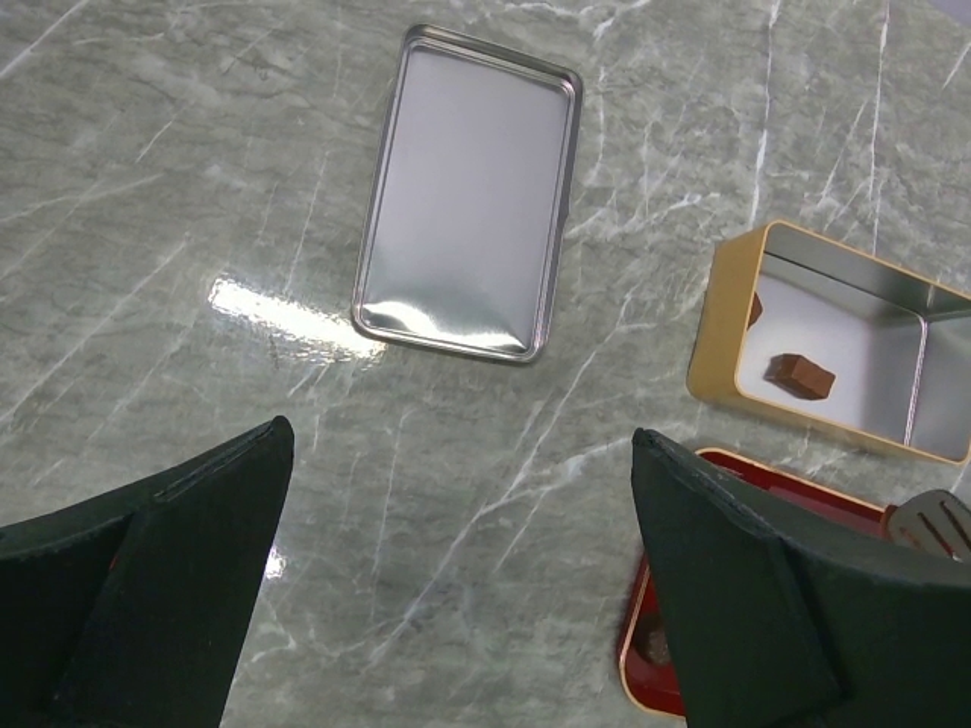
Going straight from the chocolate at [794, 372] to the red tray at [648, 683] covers 22.6 centimetres.
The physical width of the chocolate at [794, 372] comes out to 2.6 centimetres.
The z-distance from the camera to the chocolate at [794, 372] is 40.0 centimetres.
